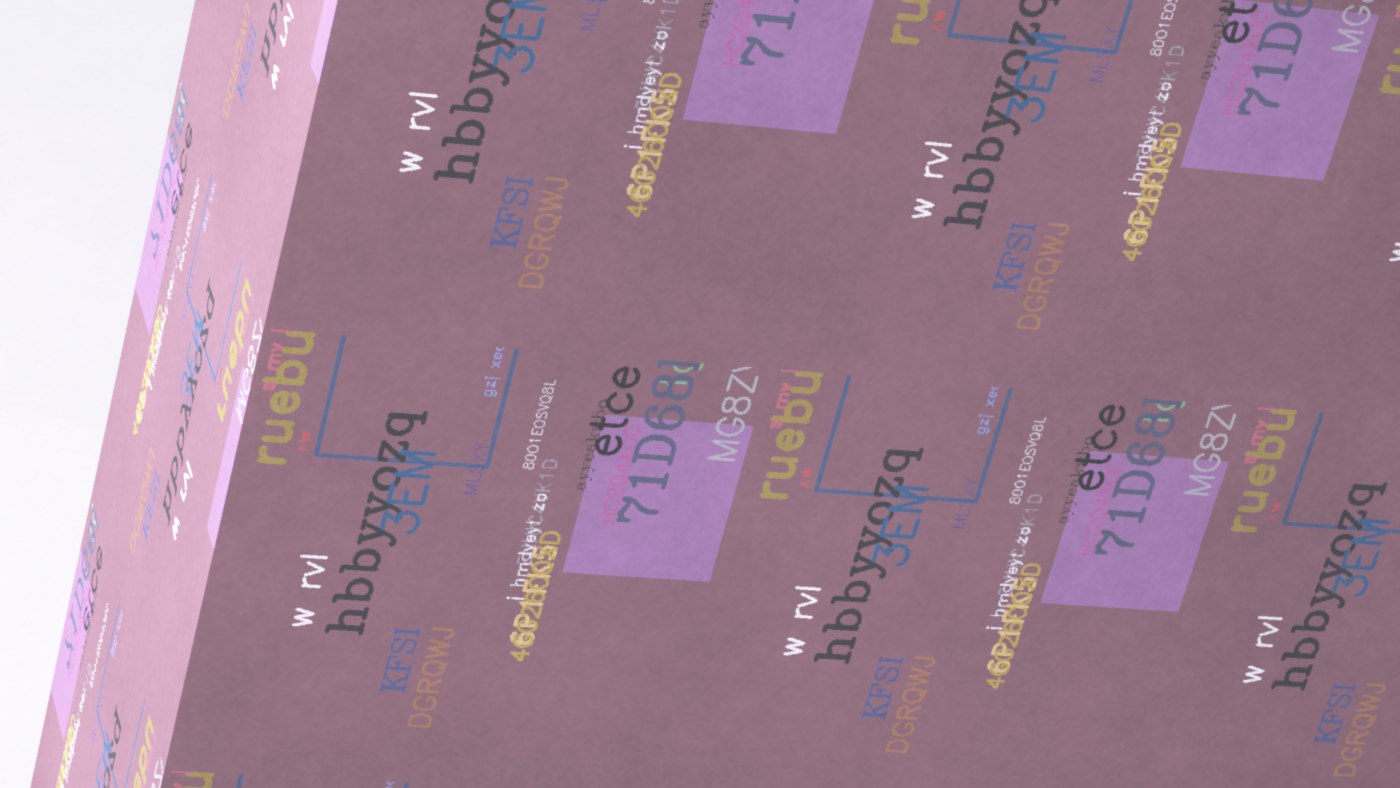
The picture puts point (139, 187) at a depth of 897 mm.
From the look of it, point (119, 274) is 869 mm from the camera.
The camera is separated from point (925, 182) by 591 mm.
